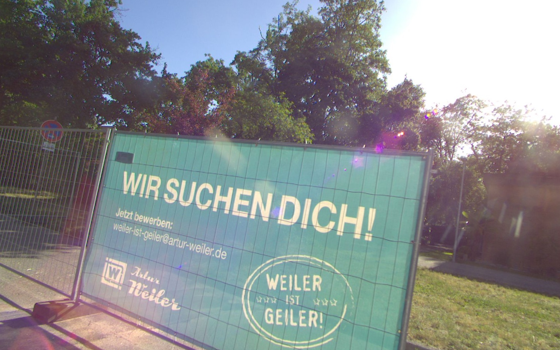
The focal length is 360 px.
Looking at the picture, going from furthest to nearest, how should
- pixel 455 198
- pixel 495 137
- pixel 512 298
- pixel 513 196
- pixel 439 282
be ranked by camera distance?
pixel 495 137 > pixel 455 198 > pixel 513 196 > pixel 439 282 > pixel 512 298

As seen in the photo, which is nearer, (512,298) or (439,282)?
(512,298)

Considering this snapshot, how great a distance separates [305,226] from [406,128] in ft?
73.2

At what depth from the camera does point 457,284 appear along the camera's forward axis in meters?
9.66

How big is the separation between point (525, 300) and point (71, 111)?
762 inches

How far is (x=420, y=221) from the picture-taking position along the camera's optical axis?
2.36 m

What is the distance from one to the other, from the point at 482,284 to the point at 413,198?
33.0 feet

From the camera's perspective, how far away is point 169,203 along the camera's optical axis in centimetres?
358

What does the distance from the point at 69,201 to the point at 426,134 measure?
36.1 meters

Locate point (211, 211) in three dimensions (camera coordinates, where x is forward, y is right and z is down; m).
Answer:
(3.30, -0.61, 0.32)

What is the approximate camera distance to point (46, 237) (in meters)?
8.71

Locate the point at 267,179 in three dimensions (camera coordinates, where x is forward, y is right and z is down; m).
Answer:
(3.08, -0.10, 0.04)

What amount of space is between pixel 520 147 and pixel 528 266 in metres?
25.4

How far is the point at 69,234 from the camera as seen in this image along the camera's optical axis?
954 cm

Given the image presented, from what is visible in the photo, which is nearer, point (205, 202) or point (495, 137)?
point (205, 202)

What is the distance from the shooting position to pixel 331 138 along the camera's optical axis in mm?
21222

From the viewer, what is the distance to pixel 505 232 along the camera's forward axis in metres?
19.0

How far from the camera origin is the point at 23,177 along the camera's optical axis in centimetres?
2233

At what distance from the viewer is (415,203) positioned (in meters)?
2.42

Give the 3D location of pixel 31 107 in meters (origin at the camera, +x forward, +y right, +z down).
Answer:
(23.52, -15.18, -3.97)

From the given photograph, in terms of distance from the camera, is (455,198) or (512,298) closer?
(512,298)

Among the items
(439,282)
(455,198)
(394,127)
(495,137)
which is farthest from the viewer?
(495,137)

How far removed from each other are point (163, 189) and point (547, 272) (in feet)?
67.9
